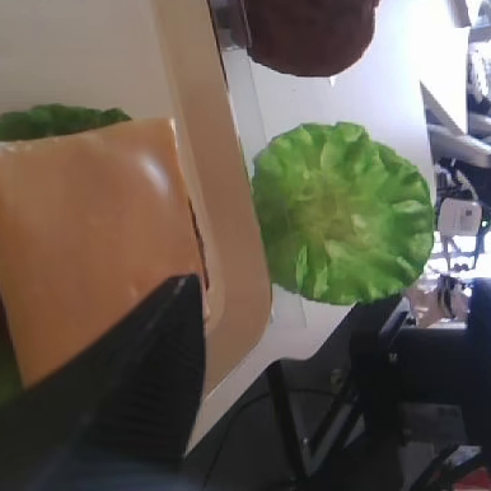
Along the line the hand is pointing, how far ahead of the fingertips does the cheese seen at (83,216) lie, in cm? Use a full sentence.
Along the gripper's pointing direction, the cheese seen at (83,216) lies ahead of the fingertips by 6.8 centimeters.
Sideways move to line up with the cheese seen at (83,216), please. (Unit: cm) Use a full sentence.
With respect to the gripper tips, the lateral displacement of the cheese seen at (83,216) is 7.6 centimeters to the left.
